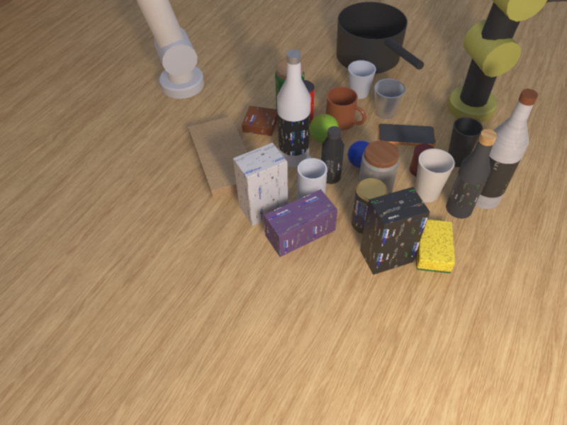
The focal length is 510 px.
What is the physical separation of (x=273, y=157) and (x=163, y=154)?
0.38 m

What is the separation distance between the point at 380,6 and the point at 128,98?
0.79m

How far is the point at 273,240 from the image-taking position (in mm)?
1094

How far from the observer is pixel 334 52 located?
1.57m

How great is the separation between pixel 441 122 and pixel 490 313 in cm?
56.2

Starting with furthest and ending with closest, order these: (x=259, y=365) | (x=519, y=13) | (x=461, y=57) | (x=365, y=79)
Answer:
1. (x=461, y=57)
2. (x=365, y=79)
3. (x=519, y=13)
4. (x=259, y=365)

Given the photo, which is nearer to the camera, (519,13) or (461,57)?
(519,13)

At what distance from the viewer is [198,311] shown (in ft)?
3.36

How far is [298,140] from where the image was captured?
3.934ft

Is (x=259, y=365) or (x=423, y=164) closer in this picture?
(x=259, y=365)

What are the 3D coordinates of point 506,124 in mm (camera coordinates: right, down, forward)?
(446, -177, 1022)

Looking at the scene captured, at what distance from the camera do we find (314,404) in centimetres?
90.8

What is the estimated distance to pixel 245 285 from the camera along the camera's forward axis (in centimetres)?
106.0

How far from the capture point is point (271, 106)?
1.41m

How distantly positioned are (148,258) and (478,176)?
0.72 m

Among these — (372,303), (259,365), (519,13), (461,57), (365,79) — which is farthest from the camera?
(461,57)

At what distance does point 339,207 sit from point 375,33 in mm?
707

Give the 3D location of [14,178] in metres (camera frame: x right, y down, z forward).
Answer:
(-0.665, -0.085, 1.261)

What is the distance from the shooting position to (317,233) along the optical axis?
111.4 centimetres

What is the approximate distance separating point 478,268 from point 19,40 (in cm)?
153.1

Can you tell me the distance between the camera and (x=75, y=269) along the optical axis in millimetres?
1092

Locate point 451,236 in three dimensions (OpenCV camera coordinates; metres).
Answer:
(0.357, 0.052, 1.081)
